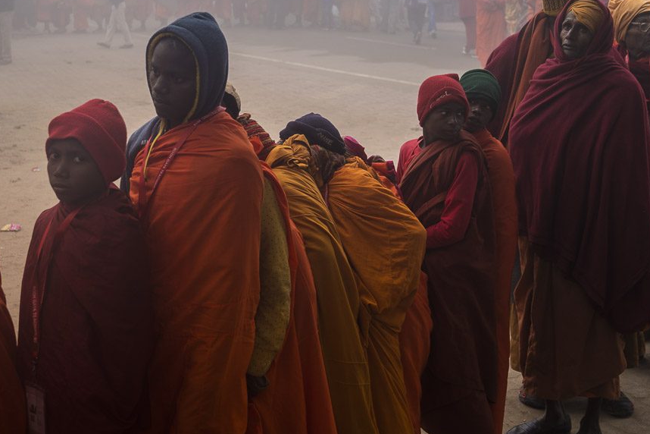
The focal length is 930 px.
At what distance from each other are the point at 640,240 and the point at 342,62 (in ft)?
46.1

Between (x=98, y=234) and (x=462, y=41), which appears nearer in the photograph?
(x=98, y=234)

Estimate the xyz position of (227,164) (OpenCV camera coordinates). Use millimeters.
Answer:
(-281, -152, 2713)

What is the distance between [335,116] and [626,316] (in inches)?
339

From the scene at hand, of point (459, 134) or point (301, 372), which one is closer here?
point (301, 372)

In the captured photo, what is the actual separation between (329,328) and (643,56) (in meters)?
2.60

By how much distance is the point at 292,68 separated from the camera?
16769 mm

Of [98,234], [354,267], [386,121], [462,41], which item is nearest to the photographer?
[98,234]

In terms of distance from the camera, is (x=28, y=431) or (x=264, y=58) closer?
(x=28, y=431)

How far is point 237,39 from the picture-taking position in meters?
22.4

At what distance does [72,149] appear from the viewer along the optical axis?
2729 mm

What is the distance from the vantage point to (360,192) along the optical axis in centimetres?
342

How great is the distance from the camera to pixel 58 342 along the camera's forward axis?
266cm

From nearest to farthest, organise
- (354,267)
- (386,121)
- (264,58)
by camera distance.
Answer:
1. (354,267)
2. (386,121)
3. (264,58)

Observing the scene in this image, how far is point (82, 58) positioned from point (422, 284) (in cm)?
1624

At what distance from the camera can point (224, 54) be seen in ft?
9.36

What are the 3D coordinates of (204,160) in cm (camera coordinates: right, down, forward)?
(-35, -16, 272)

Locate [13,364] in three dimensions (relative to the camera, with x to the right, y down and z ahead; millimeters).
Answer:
(-928, 439, 2830)

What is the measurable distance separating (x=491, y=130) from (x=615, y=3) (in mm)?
1261

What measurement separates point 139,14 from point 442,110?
75.9ft

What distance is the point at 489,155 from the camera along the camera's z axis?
12.8 ft

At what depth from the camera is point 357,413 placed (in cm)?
327

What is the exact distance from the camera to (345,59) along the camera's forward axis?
18.1 m
